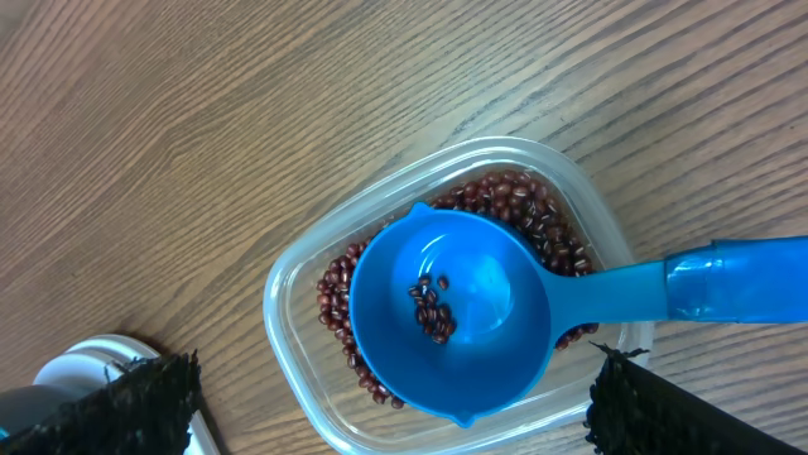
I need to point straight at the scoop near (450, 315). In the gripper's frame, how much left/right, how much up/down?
right 25mm; down 60mm
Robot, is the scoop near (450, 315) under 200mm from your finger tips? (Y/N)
Y
